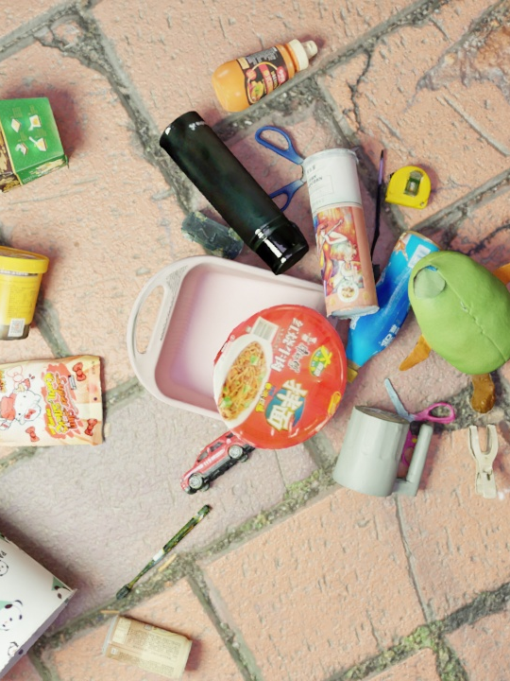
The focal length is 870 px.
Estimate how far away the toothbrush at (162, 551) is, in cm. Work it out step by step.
Edges: (210, 505), (117, 599)
Real size parallel to the image plane ~ 18.8 cm
Size in the image = sqrt((210 - 117)**2 + (599 - 505)**2) = 132 px
Depth = focal length * real size / size in the image = 870 * 18.8 / 132 = 123.9 cm
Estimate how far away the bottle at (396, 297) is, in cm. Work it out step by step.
Edges: (426, 237), (347, 378)
Real size parallel to the image plane ~ 21.9 cm
Size in the image = sqrt((426 - 347)**2 + (378 - 237)**2) = 162 px
Depth = focal length * real size / size in the image = 870 * 21.9 / 162 = 117.6 cm
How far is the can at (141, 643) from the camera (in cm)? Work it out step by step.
Edges: (106, 635), (187, 662)
Real size parallel to the image plane ~ 12.0 cm
Size in the image = sqrt((187 - 106)**2 + (662 - 635)**2) = 85 px
Depth = focal length * real size / size in the image = 870 * 12.0 / 85 = 122.8 cm
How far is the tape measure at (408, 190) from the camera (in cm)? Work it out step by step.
Edges: (386, 187), (431, 187)
Real size parallel to the image plane ~ 6.2 cm
Size in the image = 431 - 386 = 45 px
Depth = focal length * real size / size in the image = 870 * 6.2 / 45 = 119.9 cm
